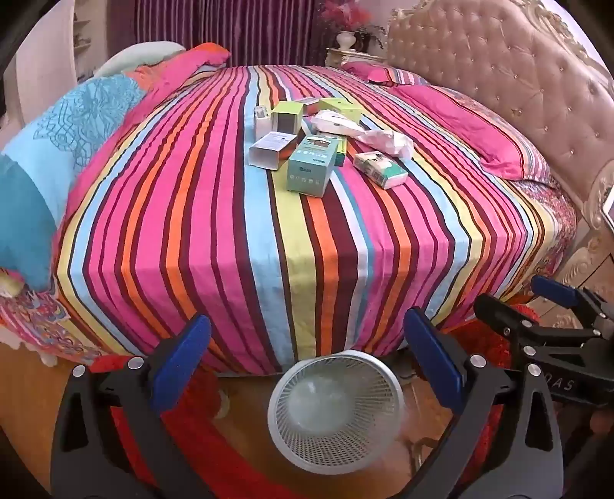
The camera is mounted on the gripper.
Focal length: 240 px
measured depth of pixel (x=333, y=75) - 1.001 m
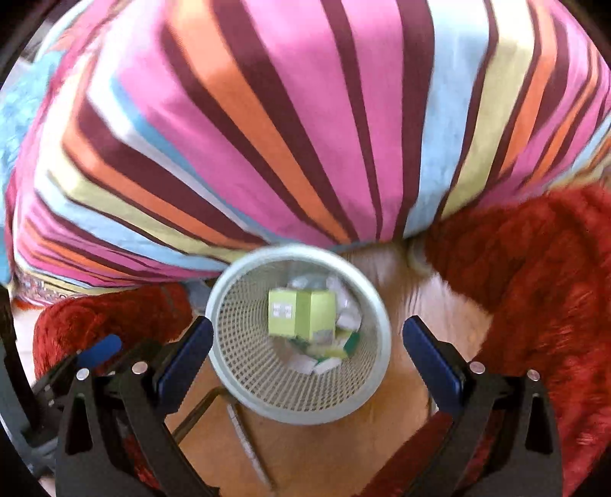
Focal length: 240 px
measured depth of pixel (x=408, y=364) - 0.447 m
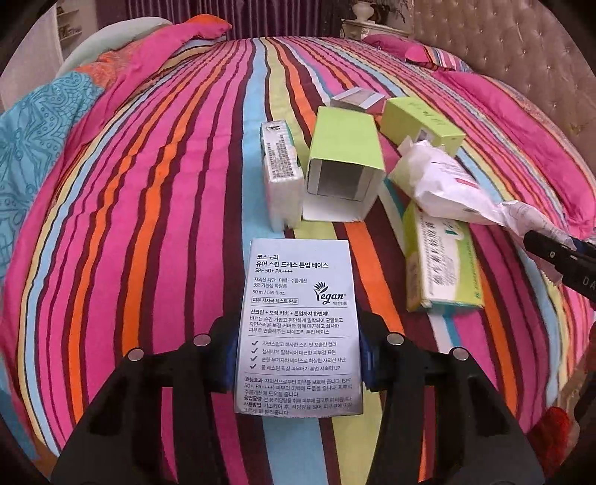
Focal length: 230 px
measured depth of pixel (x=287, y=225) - 0.166 m
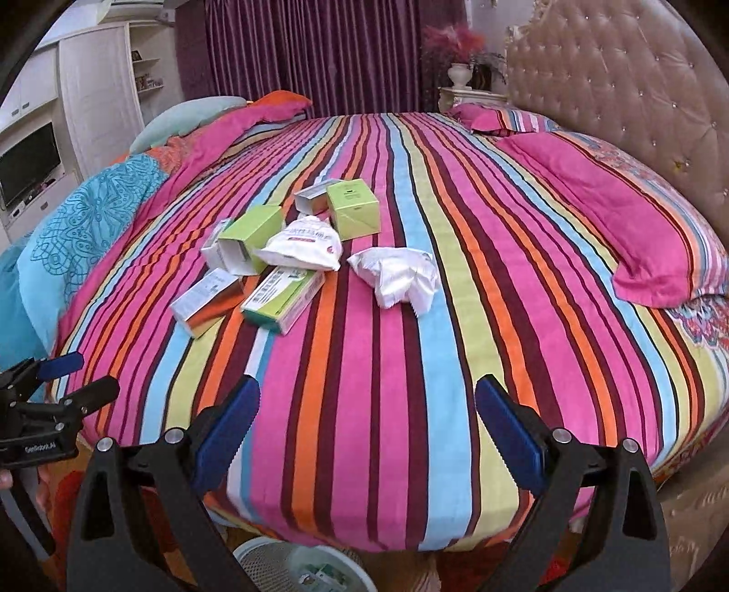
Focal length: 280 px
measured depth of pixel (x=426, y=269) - 0.241 m
